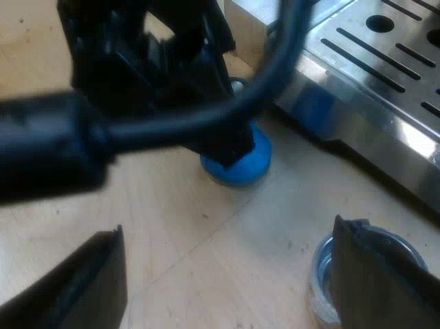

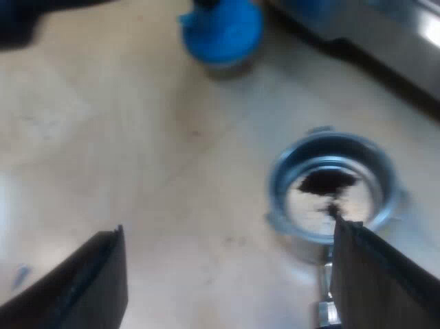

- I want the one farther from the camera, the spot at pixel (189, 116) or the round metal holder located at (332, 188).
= spot at pixel (189, 116)
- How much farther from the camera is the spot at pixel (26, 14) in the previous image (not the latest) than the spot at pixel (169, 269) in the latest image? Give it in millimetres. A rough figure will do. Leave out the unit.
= 200
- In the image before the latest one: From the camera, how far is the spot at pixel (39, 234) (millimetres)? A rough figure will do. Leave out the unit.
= 284
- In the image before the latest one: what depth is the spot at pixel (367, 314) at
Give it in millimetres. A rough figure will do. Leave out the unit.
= 96
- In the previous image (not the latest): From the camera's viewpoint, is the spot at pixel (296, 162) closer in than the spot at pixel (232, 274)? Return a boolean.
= False
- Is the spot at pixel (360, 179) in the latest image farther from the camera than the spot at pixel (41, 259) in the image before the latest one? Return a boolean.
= False
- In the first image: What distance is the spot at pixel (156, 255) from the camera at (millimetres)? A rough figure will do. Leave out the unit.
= 270
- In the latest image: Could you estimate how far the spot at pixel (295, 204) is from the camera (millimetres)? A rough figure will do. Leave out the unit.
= 219
